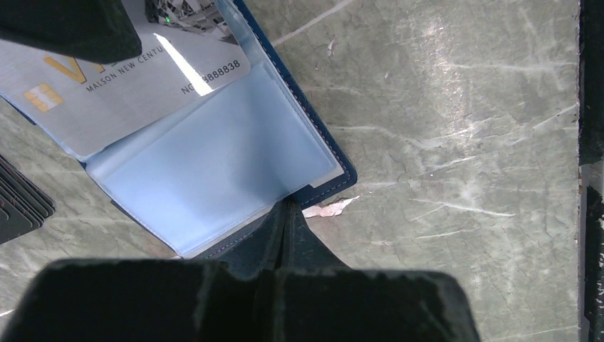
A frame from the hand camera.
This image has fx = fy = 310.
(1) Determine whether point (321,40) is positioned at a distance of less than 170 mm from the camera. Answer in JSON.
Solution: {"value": true}
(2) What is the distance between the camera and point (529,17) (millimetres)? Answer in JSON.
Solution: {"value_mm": 113}
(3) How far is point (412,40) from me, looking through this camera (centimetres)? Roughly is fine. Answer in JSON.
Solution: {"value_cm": 12}
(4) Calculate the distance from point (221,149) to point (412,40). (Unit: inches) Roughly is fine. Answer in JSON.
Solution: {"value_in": 3}
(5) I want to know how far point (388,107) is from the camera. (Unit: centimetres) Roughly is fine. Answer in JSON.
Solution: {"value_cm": 13}
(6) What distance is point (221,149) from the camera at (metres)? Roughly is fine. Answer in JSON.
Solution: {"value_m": 0.13}
